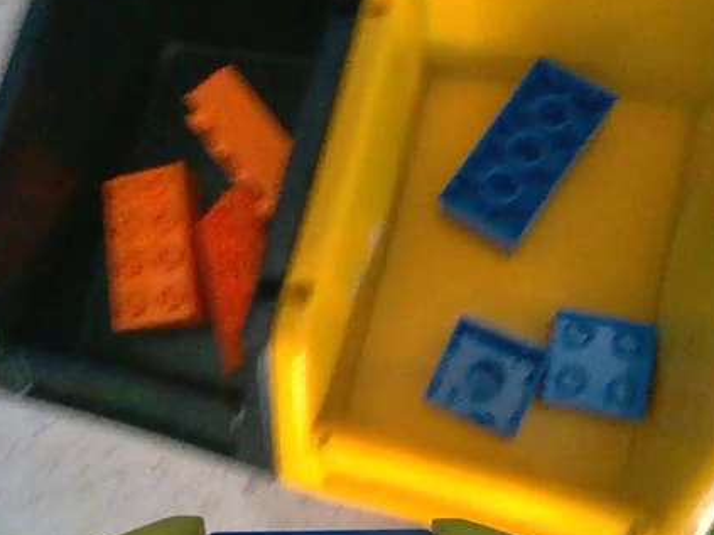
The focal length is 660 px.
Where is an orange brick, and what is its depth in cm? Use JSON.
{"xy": [232, 120], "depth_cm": 25.0}
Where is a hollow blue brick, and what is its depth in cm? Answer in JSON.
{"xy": [600, 373], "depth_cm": 21.3}
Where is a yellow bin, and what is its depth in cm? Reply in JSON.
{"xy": [664, 230], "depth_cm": 23.6}
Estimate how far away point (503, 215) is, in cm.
23.0
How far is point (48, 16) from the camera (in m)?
0.226
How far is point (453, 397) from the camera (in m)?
0.219
